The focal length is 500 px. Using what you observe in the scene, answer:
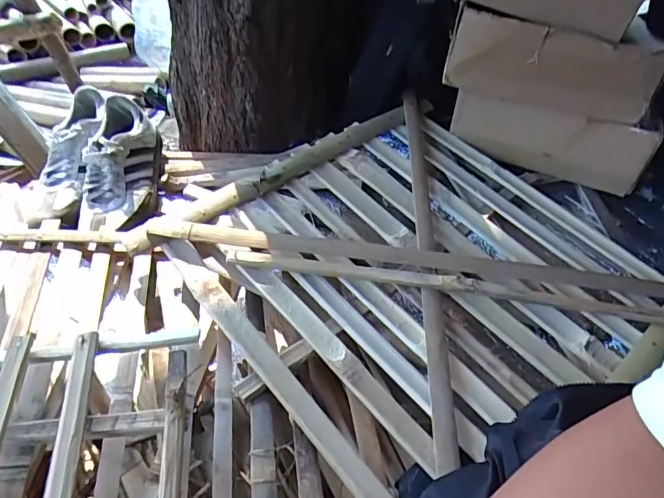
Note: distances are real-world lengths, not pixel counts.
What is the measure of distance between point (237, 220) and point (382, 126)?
0.294m

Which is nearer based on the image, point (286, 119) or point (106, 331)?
point (106, 331)

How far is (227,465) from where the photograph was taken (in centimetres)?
43.1

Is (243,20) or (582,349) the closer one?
(582,349)

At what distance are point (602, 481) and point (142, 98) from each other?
2429mm

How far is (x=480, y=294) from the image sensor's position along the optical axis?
550 mm

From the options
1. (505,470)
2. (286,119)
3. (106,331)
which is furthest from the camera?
(286,119)

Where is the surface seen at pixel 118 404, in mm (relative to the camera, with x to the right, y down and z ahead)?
(-193, 141, 450)

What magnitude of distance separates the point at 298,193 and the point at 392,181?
135mm

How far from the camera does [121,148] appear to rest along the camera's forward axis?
740 mm

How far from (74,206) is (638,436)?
722 millimetres

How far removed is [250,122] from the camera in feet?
2.560

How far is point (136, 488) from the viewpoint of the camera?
17.50 inches

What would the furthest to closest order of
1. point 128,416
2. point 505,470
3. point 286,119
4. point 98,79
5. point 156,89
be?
point 98,79 > point 156,89 > point 286,119 > point 128,416 > point 505,470

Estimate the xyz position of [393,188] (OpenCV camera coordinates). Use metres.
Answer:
(0.085, -0.083, 0.685)

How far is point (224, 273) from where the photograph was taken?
57.3 cm

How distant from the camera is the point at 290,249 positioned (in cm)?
56.5

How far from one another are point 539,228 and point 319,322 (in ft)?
1.128

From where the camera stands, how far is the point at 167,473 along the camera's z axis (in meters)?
0.361

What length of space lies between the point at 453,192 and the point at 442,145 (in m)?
0.089

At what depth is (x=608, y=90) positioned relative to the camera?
65.8 cm

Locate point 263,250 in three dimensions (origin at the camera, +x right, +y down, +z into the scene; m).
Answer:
(-0.077, 0.002, 0.561)

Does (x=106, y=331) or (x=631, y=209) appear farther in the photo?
(x=631, y=209)
